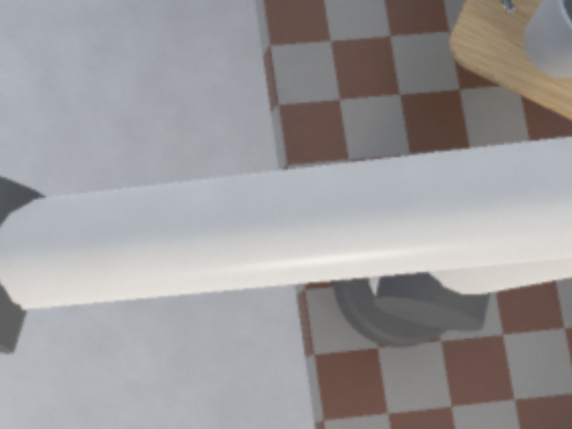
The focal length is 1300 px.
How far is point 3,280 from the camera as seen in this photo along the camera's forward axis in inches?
27.63

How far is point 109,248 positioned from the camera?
690 millimetres

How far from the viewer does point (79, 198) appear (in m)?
0.710

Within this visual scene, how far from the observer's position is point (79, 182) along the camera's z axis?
187.6 centimetres
